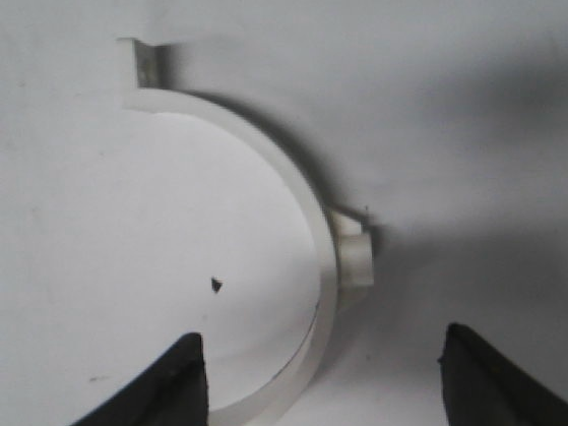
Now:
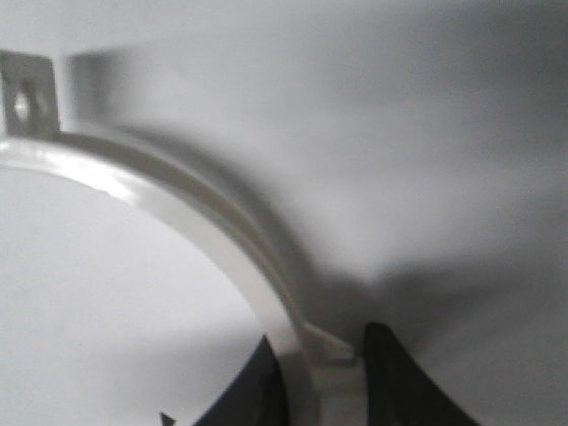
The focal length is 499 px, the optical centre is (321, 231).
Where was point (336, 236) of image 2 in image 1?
[341, 149]
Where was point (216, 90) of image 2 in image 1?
[259, 48]
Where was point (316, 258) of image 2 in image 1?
[327, 165]
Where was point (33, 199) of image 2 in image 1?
[128, 126]
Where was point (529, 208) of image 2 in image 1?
[473, 127]
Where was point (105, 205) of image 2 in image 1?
[179, 129]
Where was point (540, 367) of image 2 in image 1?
[485, 242]
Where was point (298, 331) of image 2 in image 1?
[317, 198]
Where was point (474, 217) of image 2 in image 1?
[435, 134]
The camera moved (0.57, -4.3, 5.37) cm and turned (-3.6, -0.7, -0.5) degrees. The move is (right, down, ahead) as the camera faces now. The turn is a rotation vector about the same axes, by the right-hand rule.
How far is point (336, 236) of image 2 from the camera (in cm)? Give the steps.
In image 1: (341, 149)
Lens distortion: small
Without the rotation = (341, 149) rotated by (3.6, 0.7, 0.5) degrees = (348, 117)
Disparity in y = 117 - 236 = -119 px
Pixels from centre = 117 - 231 = -114 px
Depth = (focal length * move down - pixels from centre * move ahead) / disparity = (499 * (-4.3) - (-114) * 5.37) / (-119) = (-2145.7 - (-612.18)) / (-119) = -1533.52 / (-119) = 12.9 cm
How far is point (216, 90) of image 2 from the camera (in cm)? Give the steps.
In image 1: (259, 48)
Lens distortion: small
Without the rotation = (259, 48) rotated by (3.6, 0.7, 0.5) degrees = (265, 11)
Disparity in y = 11 - 90 = -79 px
Pixels from centre = 11 - 231 = -220 px
Depth = (focal length * move down - pixels from centre * move ahead) / disparity = (499 * (-4.3) - (-220) * 5.37) / (-79) = (-2145.7 - (-1181.4)) / (-79) = -964.3 / (-79) = 12.2 cm
